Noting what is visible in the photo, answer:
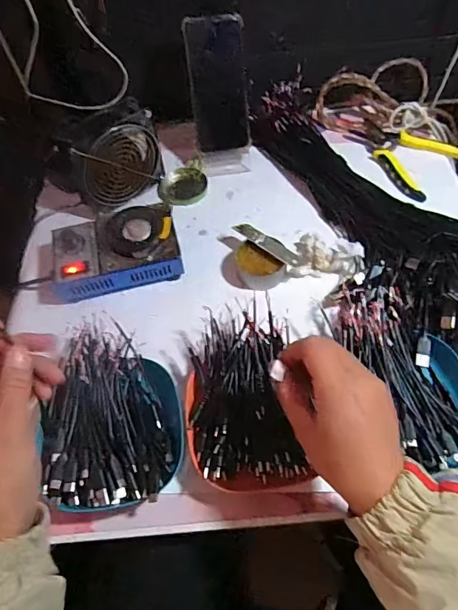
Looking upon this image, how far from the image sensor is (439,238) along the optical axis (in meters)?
0.492

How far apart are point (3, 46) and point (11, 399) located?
1.763 ft

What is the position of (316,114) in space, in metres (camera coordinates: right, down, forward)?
(0.135, -0.294, 0.667)

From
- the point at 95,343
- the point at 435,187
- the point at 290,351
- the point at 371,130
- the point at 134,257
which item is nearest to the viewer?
the point at 290,351

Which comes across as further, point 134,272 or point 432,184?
point 432,184

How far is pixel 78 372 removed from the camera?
428 mm

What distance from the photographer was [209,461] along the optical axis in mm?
387

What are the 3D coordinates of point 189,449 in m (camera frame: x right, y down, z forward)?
(-0.037, 0.134, 0.400)

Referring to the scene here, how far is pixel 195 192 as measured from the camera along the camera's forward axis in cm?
61.5

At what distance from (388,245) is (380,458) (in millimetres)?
285

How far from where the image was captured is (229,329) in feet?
1.463

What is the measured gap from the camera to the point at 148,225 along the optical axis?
50.9cm

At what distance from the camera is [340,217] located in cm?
56.2

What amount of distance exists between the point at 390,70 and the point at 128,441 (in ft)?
2.160

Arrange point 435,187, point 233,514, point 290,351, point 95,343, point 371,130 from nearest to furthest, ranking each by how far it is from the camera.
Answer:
point 290,351 → point 233,514 → point 95,343 → point 435,187 → point 371,130

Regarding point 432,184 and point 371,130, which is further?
point 371,130

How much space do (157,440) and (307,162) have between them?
42.2cm

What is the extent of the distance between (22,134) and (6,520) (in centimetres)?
62.1

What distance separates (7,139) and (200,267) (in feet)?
1.347

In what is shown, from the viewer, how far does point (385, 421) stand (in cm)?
30.6

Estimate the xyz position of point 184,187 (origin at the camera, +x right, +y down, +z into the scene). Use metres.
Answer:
(-0.064, -0.169, 0.619)

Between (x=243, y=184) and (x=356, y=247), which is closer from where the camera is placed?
(x=356, y=247)

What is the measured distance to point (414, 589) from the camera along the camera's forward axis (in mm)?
260
